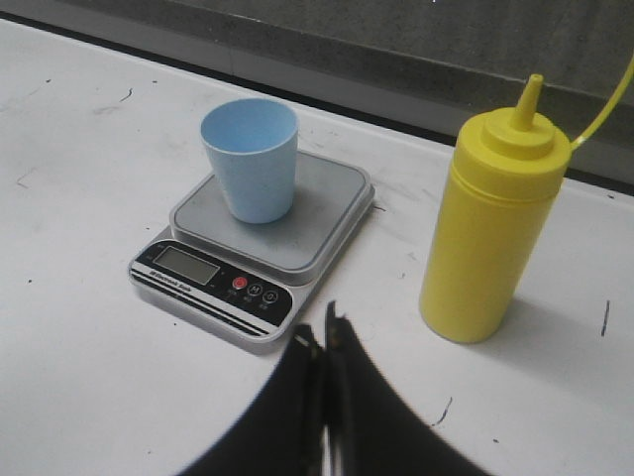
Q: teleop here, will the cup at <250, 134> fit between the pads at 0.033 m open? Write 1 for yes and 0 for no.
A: 0
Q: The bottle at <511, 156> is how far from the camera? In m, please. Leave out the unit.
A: 0.259
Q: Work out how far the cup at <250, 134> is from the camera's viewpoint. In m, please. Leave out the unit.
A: 0.397
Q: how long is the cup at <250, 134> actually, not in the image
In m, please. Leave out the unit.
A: 0.100
